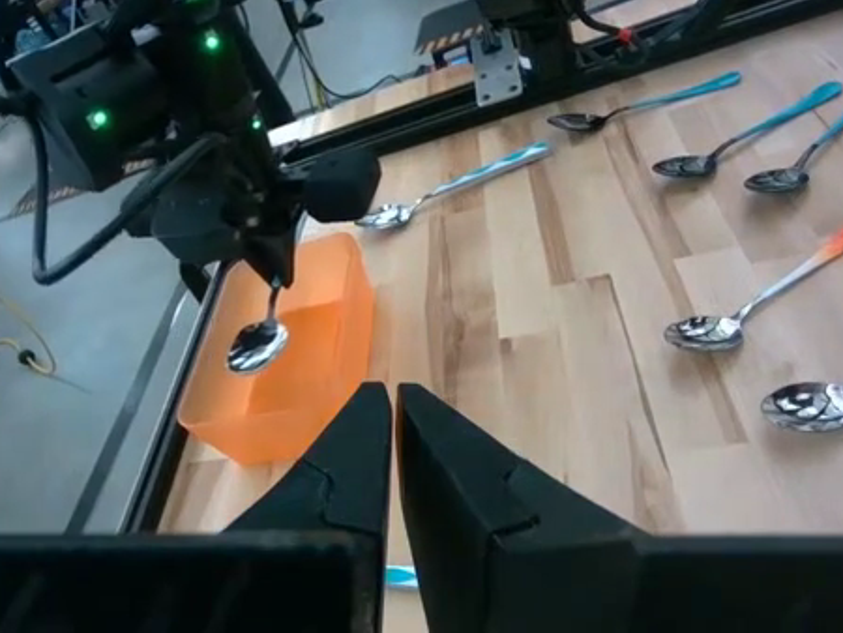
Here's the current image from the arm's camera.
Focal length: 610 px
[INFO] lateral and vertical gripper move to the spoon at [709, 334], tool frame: 218 millimetres to the right and 90 millimetres down.
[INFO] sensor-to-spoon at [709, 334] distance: 371 millimetres.
